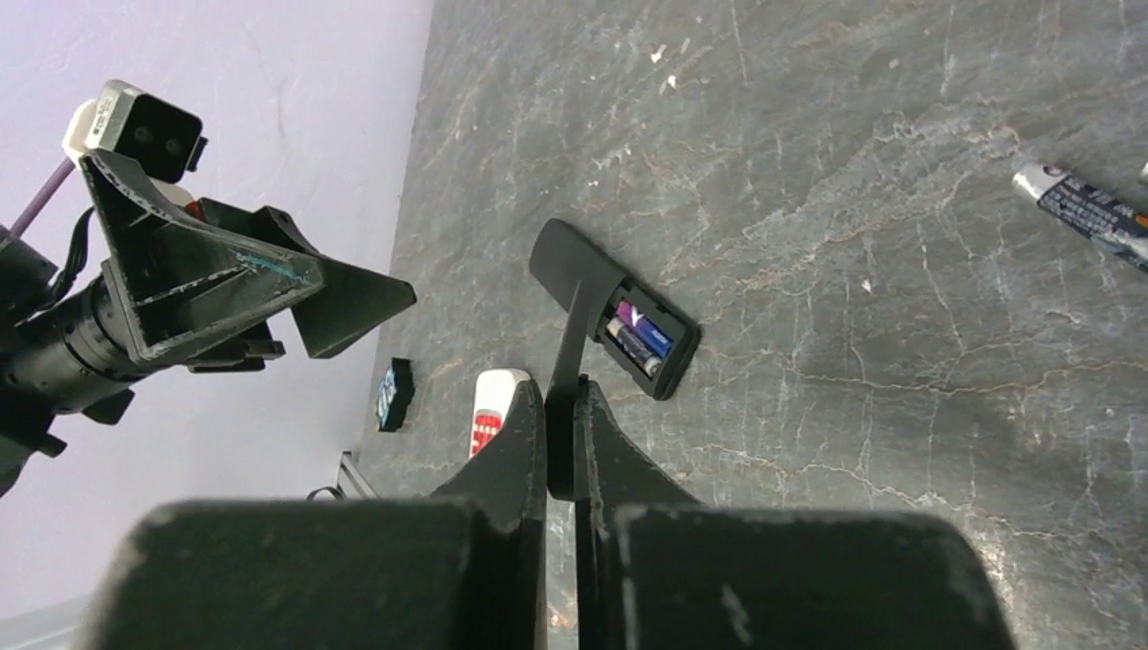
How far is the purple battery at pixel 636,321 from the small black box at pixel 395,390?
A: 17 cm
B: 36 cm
B
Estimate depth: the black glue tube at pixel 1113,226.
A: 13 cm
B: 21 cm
A
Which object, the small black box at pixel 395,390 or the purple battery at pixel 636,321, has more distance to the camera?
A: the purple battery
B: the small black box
B
